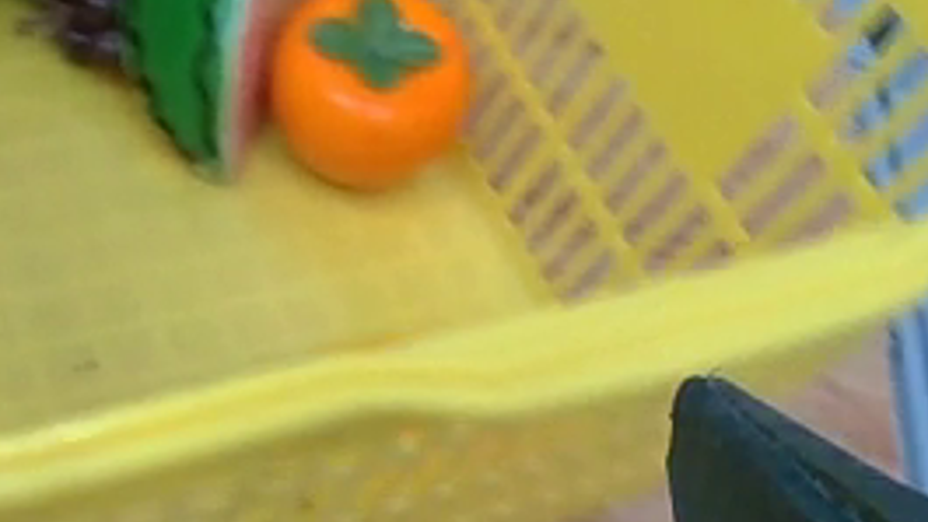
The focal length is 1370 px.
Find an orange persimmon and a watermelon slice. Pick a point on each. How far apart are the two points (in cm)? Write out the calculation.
Orange persimmon: pixel (372, 85), depth ~ 52.7 cm
Watermelon slice: pixel (232, 15), depth ~ 52.7 cm
Offset in the image plane ~ 6.0 cm
Depth offset = 52.7 - 52.7 = 0.0 cm
Distance = sqrt(offset in the image plane**2 + depth offset**2) = sqrt(6.0**2 + 0.0**2) = 6.0 cm
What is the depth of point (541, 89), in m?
0.531
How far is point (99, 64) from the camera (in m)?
0.568
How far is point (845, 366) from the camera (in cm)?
59.6
